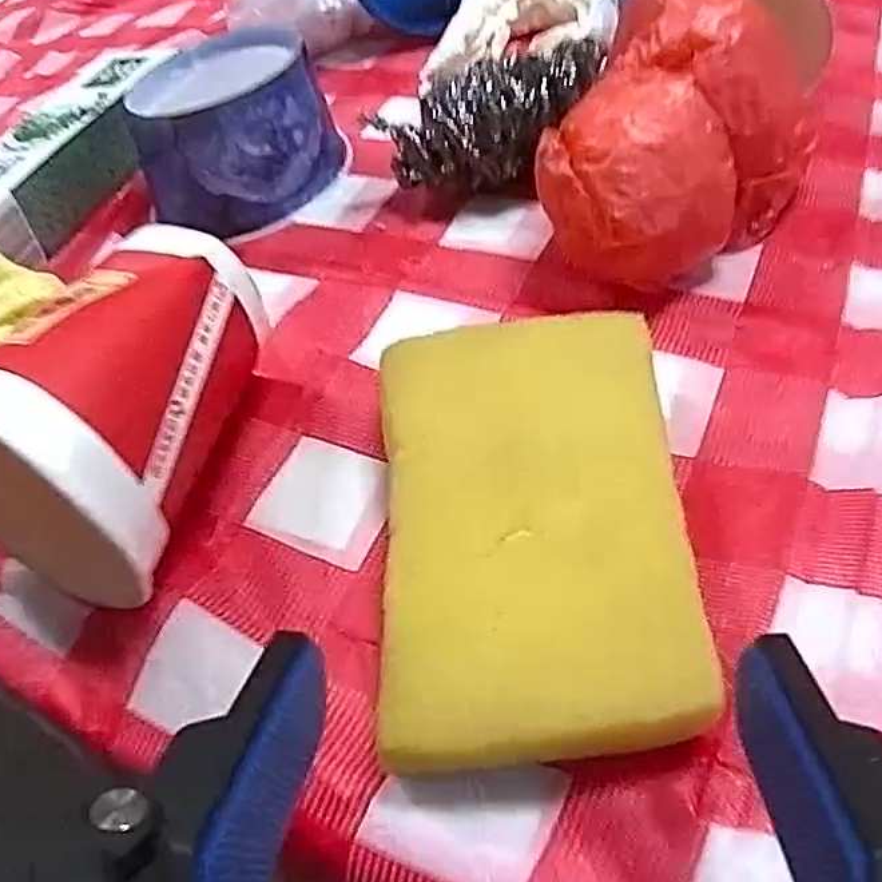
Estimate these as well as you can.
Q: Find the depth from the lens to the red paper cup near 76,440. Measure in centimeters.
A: 14.6 cm.
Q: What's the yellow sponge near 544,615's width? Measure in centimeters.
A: 5.8 cm.
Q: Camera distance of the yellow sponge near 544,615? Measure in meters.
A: 0.148 m.
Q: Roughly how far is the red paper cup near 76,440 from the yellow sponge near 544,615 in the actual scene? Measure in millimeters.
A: 98 mm.
